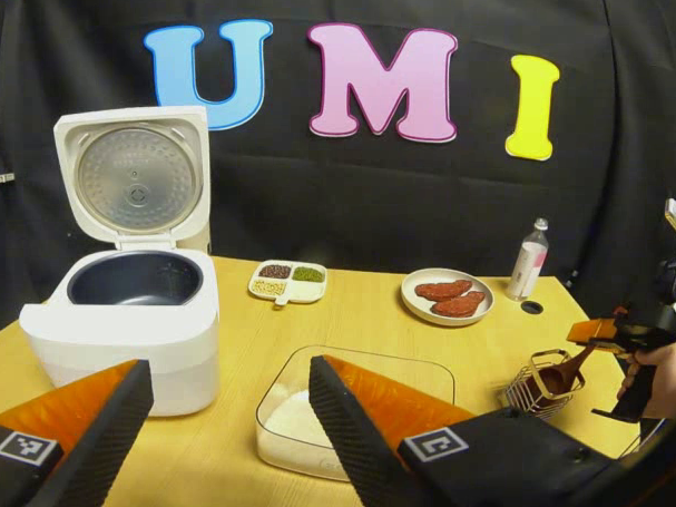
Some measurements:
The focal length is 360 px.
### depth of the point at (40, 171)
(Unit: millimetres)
Close to 726 millimetres.

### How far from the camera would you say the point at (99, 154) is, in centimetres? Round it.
Its depth is about 42 centimetres.

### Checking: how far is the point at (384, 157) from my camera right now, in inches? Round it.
Looks like 32 inches.

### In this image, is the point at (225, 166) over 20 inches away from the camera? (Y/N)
Y

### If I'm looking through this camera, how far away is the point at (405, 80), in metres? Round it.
It's about 0.74 metres away.

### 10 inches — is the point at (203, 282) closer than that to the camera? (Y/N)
N

